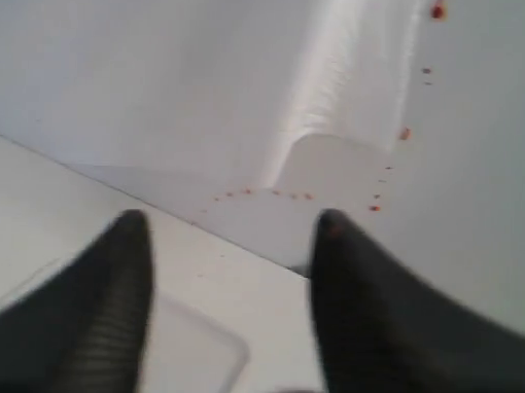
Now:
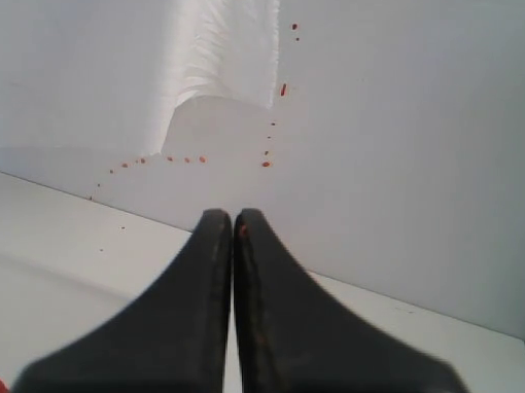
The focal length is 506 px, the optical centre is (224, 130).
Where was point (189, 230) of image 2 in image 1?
[290, 267]
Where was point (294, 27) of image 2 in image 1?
[426, 71]
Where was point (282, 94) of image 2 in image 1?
[403, 138]
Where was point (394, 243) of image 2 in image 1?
[518, 314]
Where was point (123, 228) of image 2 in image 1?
[223, 257]
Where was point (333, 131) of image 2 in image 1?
[458, 184]
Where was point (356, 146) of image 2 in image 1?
[483, 203]
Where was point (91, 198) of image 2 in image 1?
[194, 222]
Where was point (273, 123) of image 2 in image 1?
[388, 168]
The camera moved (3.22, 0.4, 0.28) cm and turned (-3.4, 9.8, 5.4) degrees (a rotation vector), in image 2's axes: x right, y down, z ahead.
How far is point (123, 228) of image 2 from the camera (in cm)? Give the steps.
Same point in image 1: (223, 257)
Lens distortion: small
Corrected for the turn = (223, 257) rotated by (3.4, -9.8, -5.4) degrees = (147, 231)
Disparity in x = 147 - 123 = 24 px
Pixels from centre = 147 - 224 = -77 px
Depth = (focal length × move right - pixels from centre × move ahead) / disparity = (506 × 3.22 - (-77) × 0.28) / 24 = (1629.32 - (-21.56)) / 24 = 1650.88 / 24 = 68.8 cm
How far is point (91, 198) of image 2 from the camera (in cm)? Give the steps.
Same point in image 1: (194, 222)
Lens distortion: small
Corrected for the turn = (194, 222) rotated by (3.4, -9.8, -5.4) degrees = (114, 200)
Disparity in x = 114 - 91 = 23 px
Pixels from centre = 114 - 224 = -110 px
Depth = (focal length × move right - pixels from centre × move ahead) / disparity = (506 × 3.22 - (-110) × 0.28) / 23 = (1629.32 - (-30.8)) / 23 = 1660.12 / 23 = 72.2 cm
